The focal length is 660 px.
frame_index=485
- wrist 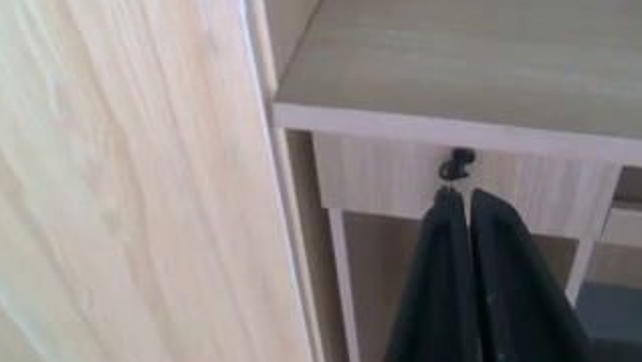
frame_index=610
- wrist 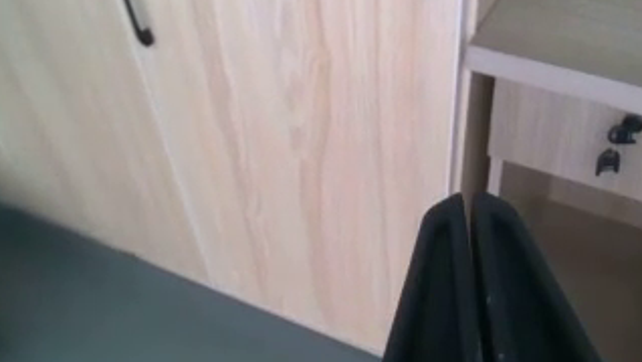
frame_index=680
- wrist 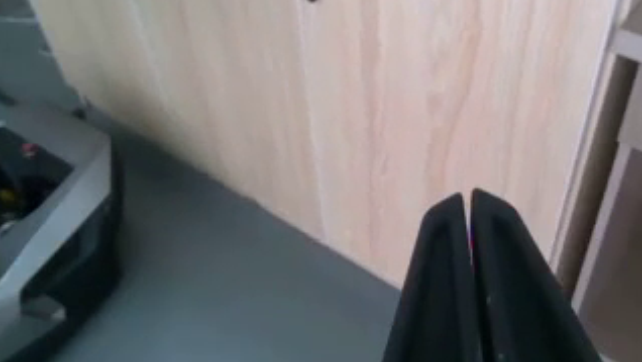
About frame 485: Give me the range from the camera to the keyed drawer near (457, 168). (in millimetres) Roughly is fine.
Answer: 620
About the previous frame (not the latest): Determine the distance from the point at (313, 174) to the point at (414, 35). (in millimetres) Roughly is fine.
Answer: 265
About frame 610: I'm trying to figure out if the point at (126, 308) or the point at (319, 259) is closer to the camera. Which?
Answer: point at (319, 259)
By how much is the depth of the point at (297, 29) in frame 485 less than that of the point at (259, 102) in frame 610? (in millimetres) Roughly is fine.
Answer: 177
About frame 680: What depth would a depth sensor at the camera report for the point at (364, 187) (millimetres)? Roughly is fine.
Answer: 1084
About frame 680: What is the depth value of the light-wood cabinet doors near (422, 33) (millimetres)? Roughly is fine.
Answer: 839
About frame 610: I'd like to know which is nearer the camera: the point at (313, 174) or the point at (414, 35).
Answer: point at (414, 35)
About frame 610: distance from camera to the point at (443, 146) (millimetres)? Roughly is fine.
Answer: 754
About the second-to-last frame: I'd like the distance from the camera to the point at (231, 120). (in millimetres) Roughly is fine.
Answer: 890
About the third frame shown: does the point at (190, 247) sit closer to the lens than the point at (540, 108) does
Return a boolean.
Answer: False
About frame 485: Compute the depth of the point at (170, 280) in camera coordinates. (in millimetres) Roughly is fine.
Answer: 828
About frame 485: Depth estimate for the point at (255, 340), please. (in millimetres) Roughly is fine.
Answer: 881
